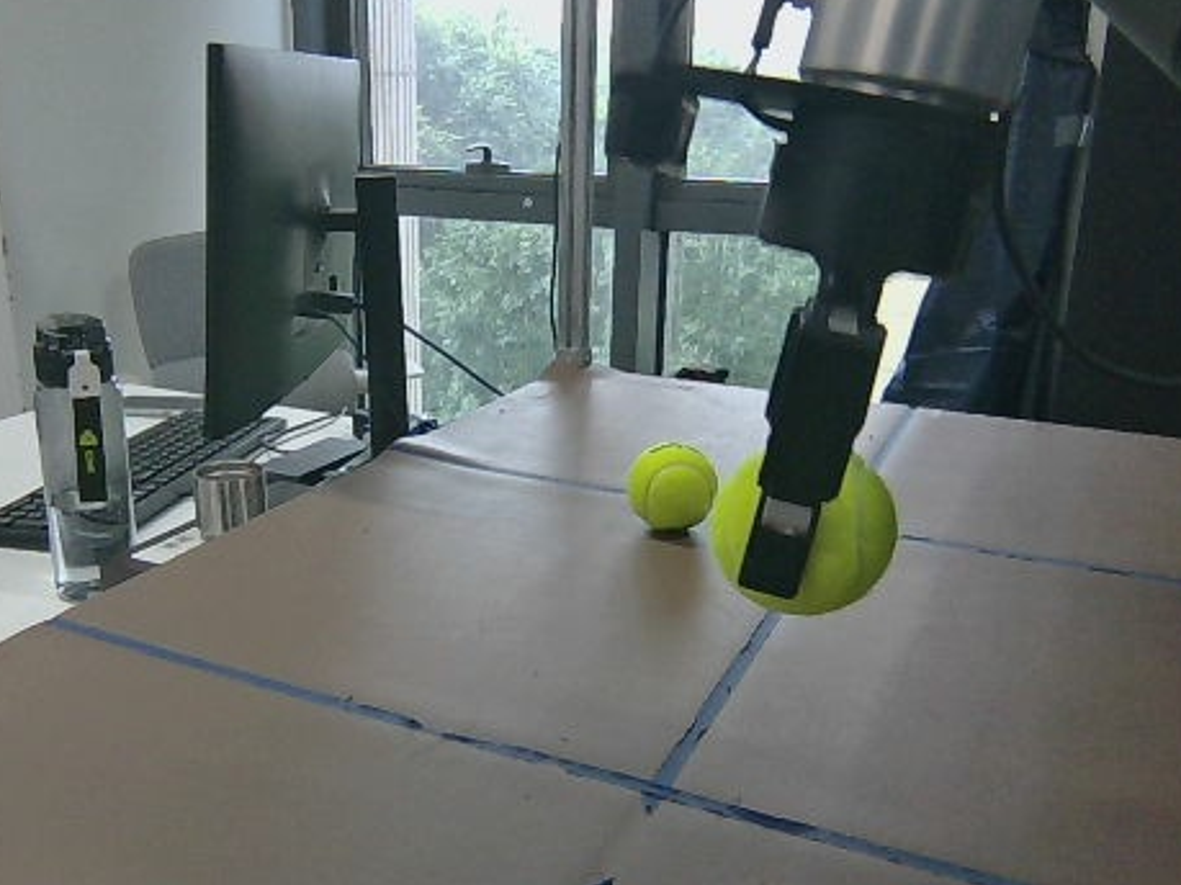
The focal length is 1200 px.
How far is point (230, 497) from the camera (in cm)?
96.1
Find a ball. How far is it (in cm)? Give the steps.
Pixel: (675, 477)
Opposite edges: (671, 443), (671, 531)
Span in the image = 531 − 443 = 88 px
Actual span ≈ 6.5 cm
Depth = focal length × actual span ÷ span in the image = 1200 × 6.5 ÷ 88 = 88.6 cm
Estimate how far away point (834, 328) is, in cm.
39.1
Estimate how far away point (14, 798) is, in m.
0.559
